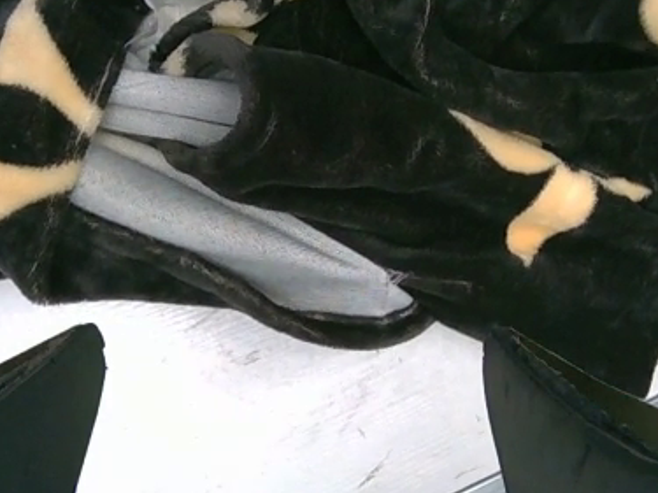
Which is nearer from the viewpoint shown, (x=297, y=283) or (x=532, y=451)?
(x=532, y=451)

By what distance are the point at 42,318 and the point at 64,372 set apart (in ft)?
0.747

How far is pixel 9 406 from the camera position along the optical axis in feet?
0.339

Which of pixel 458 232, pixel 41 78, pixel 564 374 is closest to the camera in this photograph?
pixel 564 374

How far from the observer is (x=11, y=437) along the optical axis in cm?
10.4

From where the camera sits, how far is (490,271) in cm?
35.2

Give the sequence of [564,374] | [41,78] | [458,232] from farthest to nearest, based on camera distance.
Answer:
[458,232]
[41,78]
[564,374]

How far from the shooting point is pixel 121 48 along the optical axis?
10.95 inches

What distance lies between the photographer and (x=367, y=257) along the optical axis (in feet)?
1.081

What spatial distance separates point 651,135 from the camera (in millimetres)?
375

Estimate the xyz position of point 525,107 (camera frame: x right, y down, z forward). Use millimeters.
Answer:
(92, -65, 325)

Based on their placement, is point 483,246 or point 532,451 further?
point 483,246

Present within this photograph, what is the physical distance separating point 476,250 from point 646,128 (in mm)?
115

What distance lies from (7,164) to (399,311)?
0.638ft

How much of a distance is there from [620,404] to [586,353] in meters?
0.326

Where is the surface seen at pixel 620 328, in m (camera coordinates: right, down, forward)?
(0.171, 0.048, 0.404)

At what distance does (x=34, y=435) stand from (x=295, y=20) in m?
0.250

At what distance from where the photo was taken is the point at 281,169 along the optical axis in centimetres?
26.0

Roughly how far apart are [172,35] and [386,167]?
0.341ft

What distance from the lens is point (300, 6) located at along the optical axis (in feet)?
1.042

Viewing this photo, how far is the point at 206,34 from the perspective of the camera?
0.875ft

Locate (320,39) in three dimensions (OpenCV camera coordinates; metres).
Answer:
(-0.004, -0.097, 0.325)

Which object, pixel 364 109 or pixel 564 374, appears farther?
pixel 364 109
